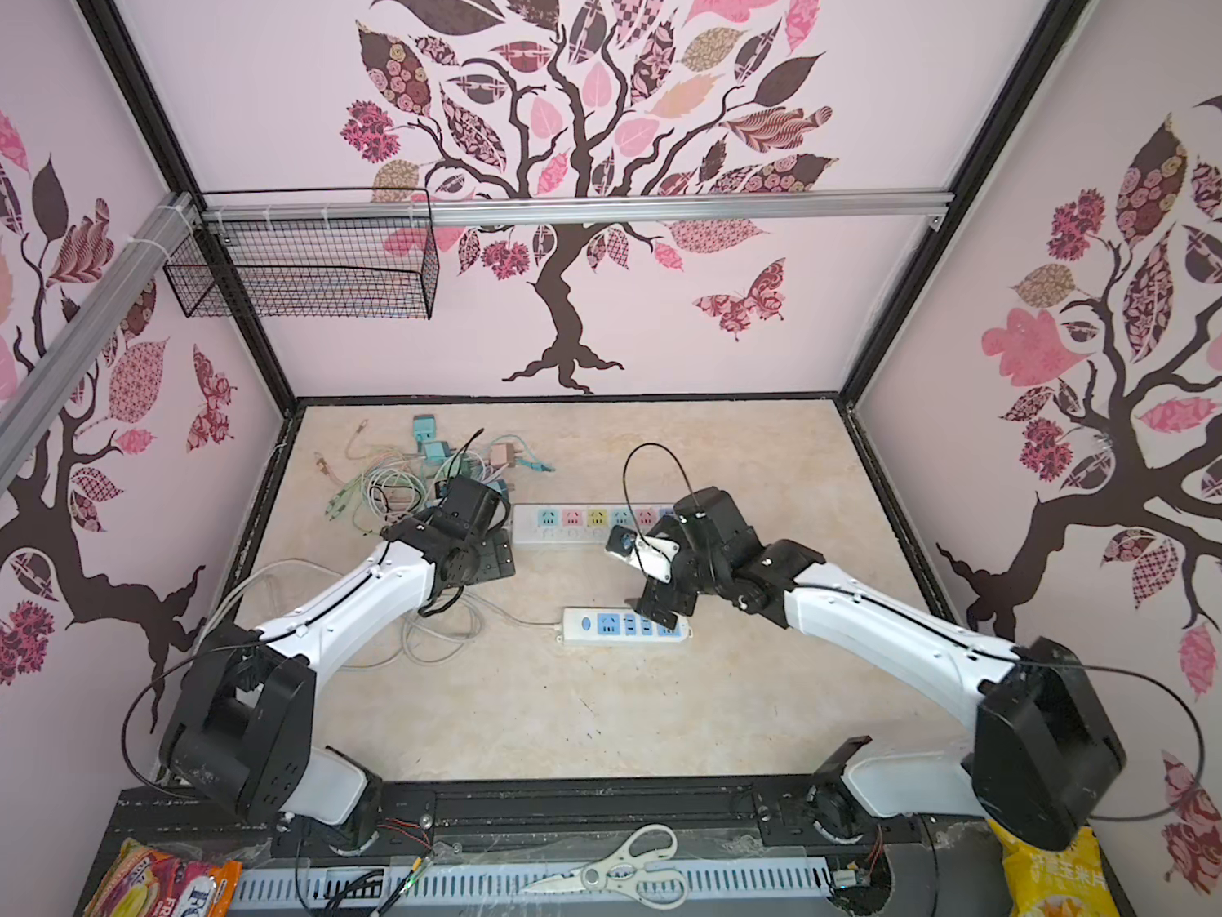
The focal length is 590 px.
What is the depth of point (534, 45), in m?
0.786
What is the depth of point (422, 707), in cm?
85.1
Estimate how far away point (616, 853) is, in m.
0.722
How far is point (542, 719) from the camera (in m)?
0.839
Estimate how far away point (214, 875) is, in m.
0.699
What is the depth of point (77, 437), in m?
0.718
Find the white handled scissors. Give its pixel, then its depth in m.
(640, 866), 0.719 m
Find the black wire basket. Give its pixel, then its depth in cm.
(362, 253), 96.8 cm
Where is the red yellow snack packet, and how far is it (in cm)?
(143, 879), 69.2 cm
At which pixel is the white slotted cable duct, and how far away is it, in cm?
(781, 886), 71.1 cm
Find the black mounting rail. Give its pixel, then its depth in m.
(708, 819), 0.766 m
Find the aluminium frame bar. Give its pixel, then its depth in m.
(45, 392), 0.634 m
